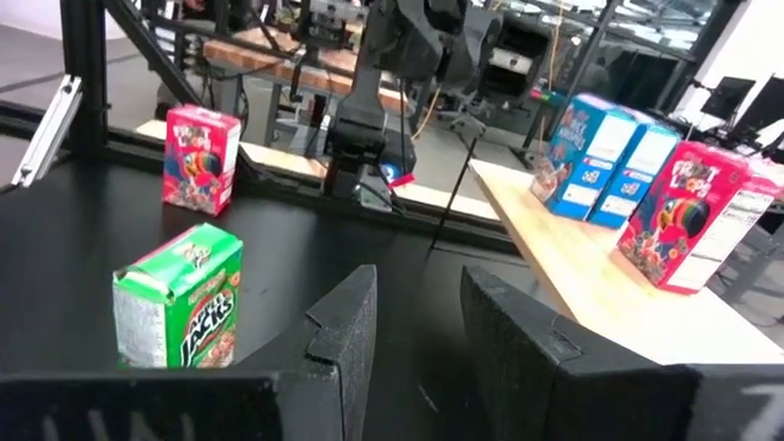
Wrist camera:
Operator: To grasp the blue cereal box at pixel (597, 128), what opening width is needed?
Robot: It measures about 7.5 centimeters.
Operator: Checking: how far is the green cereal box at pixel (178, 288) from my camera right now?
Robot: 22.7 centimeters from the camera.
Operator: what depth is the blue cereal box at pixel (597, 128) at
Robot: Looks like 40.5 centimeters.
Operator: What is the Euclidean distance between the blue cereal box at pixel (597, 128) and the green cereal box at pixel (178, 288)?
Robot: It comes to 40.0 centimeters.
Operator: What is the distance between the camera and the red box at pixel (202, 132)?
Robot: Close to 46.5 centimeters.
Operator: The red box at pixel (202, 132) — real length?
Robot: I make the red box at pixel (202, 132) about 12.7 centimeters.
